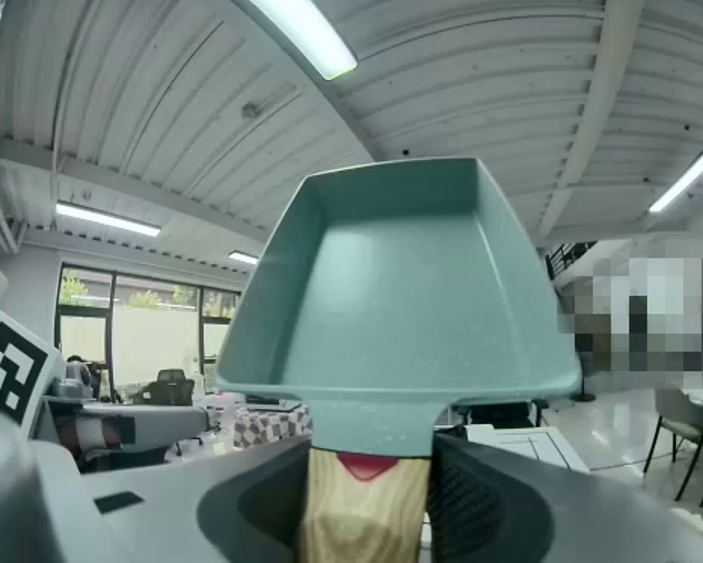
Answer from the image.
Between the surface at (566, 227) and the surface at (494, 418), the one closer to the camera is the surface at (494, 418).
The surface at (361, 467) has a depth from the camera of 0.2 ft.
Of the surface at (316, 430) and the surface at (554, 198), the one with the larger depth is the surface at (554, 198).
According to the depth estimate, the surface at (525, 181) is 7.3 ft from the camera.
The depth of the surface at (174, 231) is 9.4 ft.
